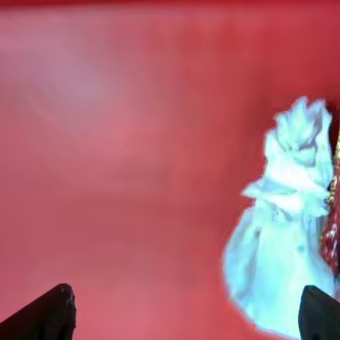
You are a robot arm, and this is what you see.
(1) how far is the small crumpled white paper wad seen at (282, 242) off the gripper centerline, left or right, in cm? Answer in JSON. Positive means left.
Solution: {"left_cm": -3.3}
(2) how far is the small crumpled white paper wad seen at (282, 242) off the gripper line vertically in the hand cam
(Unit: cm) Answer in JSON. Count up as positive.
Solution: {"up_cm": 0.5}
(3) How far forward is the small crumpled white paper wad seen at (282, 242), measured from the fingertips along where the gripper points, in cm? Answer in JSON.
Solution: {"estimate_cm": 2.2}
